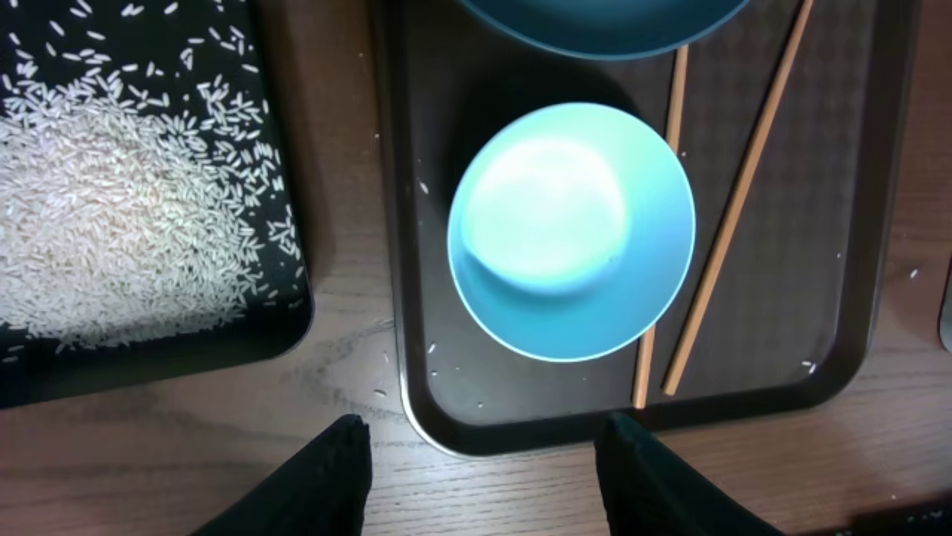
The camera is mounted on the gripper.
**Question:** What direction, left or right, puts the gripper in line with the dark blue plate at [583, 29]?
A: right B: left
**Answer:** A: right

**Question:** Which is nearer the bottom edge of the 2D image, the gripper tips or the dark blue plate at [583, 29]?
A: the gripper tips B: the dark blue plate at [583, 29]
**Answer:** A: the gripper tips

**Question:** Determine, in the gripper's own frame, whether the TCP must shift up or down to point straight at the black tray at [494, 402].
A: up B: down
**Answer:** B: down

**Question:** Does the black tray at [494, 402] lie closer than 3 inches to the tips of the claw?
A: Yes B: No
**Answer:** B: No

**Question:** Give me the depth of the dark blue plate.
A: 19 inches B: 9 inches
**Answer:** B: 9 inches

